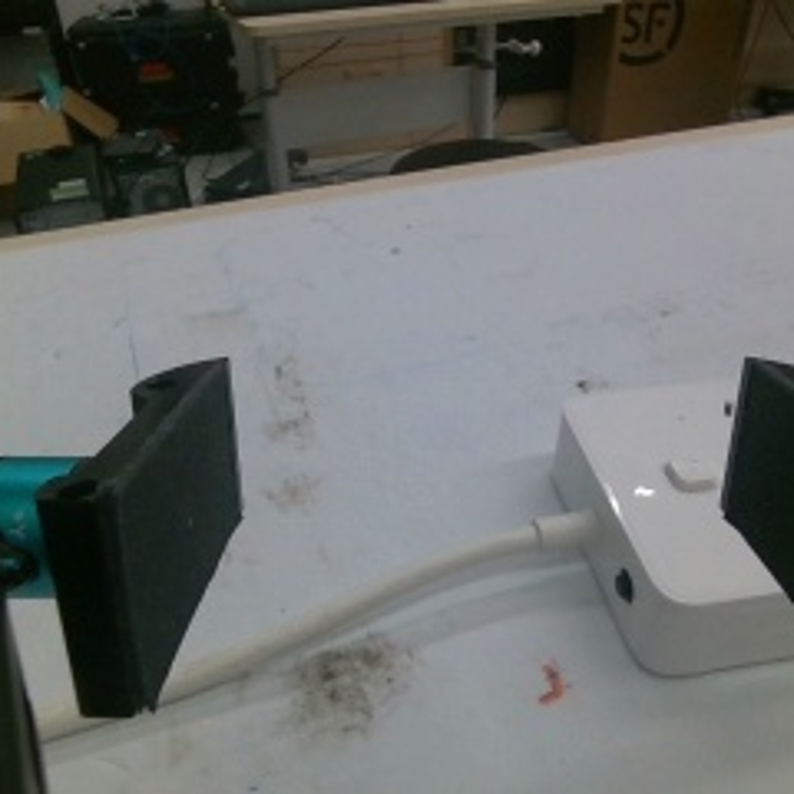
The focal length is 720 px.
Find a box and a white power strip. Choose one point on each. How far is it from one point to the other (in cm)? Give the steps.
Box: at (656, 64), depth ~ 247.9 cm
White power strip: at (706, 613), depth ~ 17.3 cm
Gap across the image ~ 142.0 cm
Depth gap = 247.9 - 17.3 = 230.6 cm
Straight-line distance = sqrt(gap across the image**2 + depth gap**2) = sqrt(142.0**2 + 230.6**2) = 270.8 cm
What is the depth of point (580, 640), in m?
0.199
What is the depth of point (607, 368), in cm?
30.5
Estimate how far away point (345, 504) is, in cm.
24.4
